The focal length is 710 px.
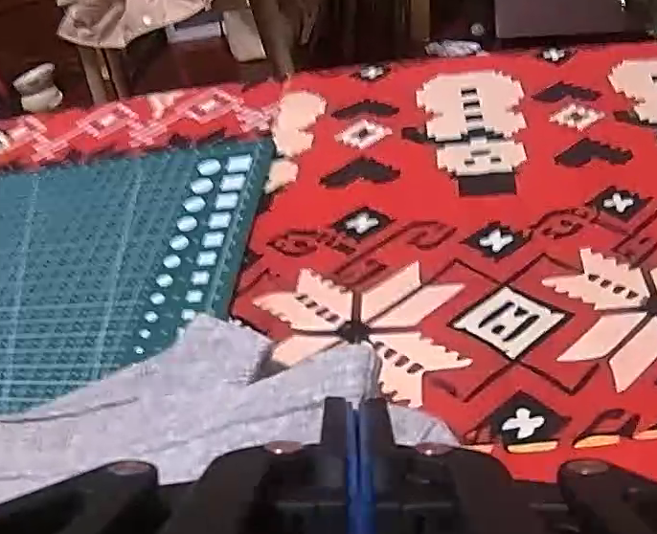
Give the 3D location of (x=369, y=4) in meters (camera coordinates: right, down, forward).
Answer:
(0.094, -0.619, 1.599)

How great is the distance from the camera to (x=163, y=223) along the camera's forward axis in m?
0.374

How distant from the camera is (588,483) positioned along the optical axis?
0.084 meters

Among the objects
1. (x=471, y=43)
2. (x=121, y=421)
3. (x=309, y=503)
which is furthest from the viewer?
(x=471, y=43)

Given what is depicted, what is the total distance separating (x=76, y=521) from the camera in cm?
7.4

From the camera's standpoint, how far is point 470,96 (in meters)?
0.427

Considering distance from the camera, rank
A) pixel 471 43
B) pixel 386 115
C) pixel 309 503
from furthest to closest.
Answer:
pixel 471 43 → pixel 386 115 → pixel 309 503

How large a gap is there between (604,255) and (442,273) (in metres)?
0.073

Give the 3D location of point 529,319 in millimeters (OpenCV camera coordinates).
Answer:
(80, 21, 276)

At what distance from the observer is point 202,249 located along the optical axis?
13.71 inches

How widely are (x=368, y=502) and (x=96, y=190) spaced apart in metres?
0.356

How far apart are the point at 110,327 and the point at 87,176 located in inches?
5.92

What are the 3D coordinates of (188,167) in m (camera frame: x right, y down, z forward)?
(-0.083, -0.058, 0.412)

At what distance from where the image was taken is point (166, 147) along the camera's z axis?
1.438 ft

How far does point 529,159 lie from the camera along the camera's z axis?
36.4cm

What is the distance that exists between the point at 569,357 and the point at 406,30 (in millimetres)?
1521

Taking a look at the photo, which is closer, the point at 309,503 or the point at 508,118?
the point at 309,503

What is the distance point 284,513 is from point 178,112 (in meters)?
0.427

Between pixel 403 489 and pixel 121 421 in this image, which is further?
pixel 121 421

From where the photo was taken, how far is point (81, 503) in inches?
3.10

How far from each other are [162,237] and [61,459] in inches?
5.81

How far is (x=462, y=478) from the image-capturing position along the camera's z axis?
92 mm

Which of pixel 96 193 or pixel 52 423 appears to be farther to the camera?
pixel 96 193
